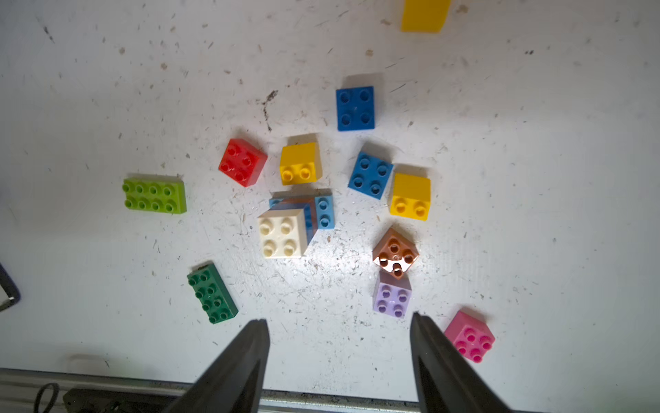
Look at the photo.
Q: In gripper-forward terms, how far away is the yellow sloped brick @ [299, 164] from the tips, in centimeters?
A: About 12.9 centimeters, forward only.
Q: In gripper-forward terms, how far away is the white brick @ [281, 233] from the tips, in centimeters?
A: About 8.0 centimeters, forward only.
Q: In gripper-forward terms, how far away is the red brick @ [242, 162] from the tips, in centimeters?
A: About 14.1 centimeters, forward only.
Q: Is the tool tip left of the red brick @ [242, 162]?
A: No.
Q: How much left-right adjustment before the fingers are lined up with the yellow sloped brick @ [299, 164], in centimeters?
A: I'd say 3.2 centimeters to the left.
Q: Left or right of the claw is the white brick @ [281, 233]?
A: Left.
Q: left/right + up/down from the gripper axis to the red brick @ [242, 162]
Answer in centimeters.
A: Move 8.7 centimeters to the left and 2.3 centimeters up.
